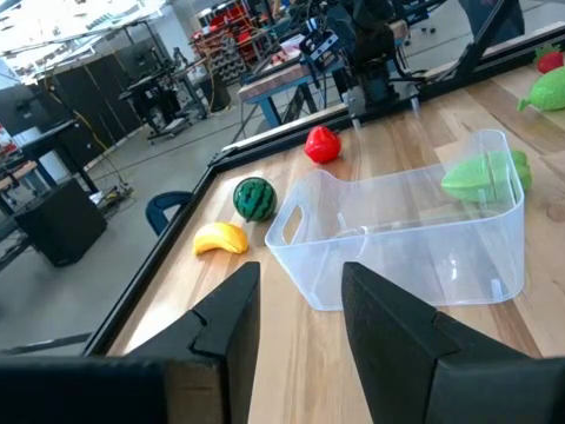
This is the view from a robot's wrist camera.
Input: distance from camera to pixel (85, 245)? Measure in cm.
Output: About 321.1 cm from the camera.
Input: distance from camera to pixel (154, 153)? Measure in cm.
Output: About 486.5 cm from the camera.
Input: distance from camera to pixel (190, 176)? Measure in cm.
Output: About 357.3 cm from the camera.
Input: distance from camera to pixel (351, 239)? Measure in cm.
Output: About 28.9 cm from the camera.
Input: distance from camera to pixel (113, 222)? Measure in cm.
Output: About 367.7 cm from the camera.
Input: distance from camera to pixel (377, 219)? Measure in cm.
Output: About 42.9 cm from the camera.
